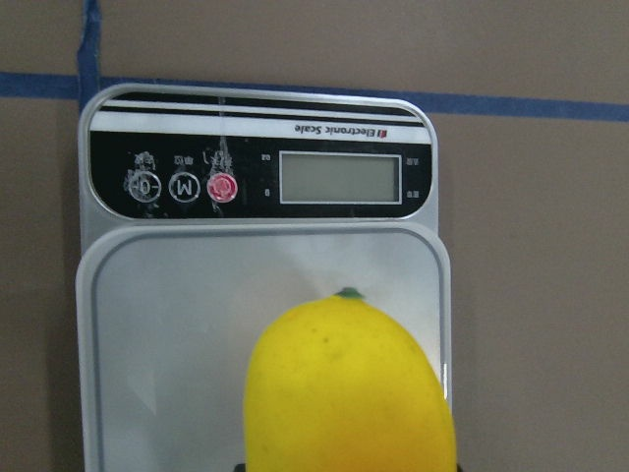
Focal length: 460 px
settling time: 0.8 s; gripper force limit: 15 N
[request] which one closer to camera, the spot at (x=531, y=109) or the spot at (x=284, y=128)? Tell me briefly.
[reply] Closer: the spot at (x=284, y=128)
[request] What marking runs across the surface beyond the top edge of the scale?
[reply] A strip of blue tape runs across the surface there.
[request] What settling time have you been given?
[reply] The settling time is 0.8 s.
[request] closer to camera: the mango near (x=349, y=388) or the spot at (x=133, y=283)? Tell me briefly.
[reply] The mango near (x=349, y=388), I think.
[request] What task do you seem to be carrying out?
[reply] You seem to be placing a yellow fruit-like object on an electronic scale or picking it up from there.
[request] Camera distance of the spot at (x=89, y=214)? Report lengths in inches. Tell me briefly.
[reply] Depth: 7.5 inches.
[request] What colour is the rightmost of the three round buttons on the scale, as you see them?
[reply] Pinkish red
